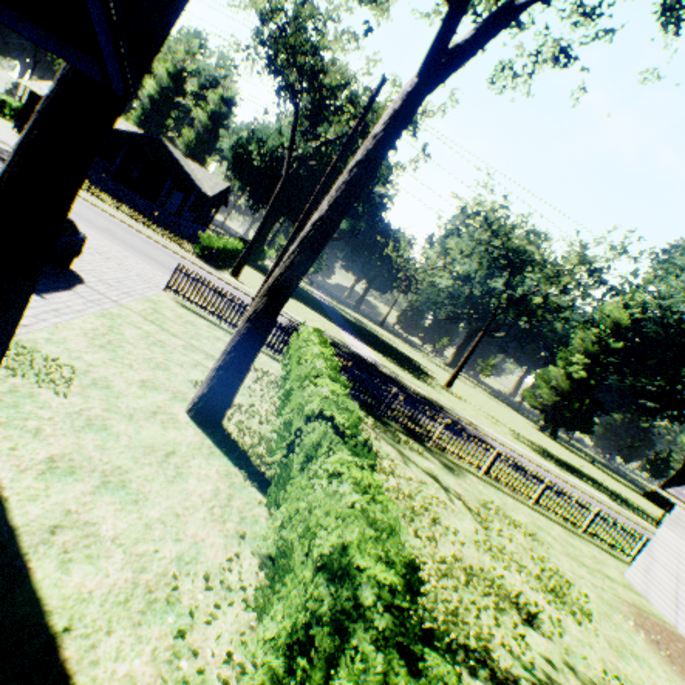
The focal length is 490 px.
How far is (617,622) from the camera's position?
560 inches

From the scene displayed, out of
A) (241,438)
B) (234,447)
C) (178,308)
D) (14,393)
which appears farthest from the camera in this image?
(178,308)

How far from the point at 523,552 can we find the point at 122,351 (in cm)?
1230

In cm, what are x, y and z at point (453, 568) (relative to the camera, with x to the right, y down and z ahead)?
(223, 467, 1084)

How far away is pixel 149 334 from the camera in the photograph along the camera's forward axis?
42.9 ft

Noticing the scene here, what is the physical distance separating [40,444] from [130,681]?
3.39m

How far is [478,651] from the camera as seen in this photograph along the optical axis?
8353mm

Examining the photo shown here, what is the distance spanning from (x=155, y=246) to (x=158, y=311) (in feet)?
47.4

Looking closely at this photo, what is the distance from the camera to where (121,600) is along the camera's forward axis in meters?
4.98

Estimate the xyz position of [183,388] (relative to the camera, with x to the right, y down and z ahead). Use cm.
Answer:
(-369, 105, 1103)

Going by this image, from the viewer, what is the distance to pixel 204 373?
507 inches

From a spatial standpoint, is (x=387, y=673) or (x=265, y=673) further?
(x=265, y=673)

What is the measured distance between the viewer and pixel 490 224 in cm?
5630

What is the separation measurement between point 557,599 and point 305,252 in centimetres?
1056

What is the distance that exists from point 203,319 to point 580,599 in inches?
570

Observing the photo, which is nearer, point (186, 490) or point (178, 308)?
point (186, 490)

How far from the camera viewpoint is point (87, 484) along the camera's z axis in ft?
20.3

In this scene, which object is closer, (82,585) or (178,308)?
(82,585)

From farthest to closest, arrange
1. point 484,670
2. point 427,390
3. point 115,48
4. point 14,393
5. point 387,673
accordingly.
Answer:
point 427,390
point 484,670
point 14,393
point 387,673
point 115,48

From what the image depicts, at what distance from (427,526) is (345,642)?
29.3 feet

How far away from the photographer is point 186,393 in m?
10.9

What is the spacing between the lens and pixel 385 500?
7.17m

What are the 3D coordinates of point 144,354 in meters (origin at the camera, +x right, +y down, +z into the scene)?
(-4.82, 0.29, 11.51)
